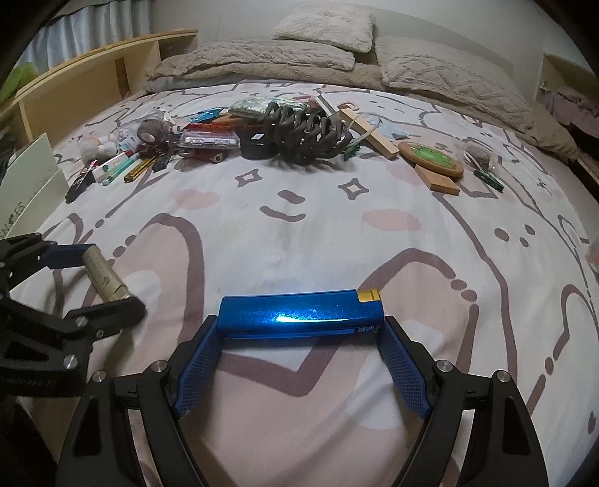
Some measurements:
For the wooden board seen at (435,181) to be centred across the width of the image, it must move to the left.
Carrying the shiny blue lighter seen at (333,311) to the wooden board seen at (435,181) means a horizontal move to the right in the frame.
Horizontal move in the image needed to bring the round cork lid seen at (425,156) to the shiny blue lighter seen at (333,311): left.
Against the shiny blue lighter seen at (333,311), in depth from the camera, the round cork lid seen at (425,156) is farther.
